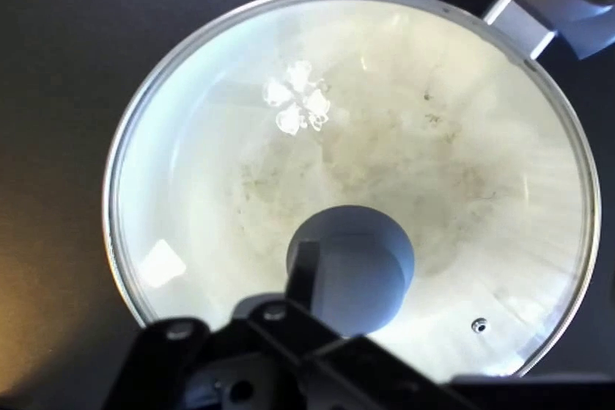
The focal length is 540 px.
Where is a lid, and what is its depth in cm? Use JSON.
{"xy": [346, 97], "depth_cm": 33.5}
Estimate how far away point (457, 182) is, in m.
0.358
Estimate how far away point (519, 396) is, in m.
0.093
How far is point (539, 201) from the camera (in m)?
0.328
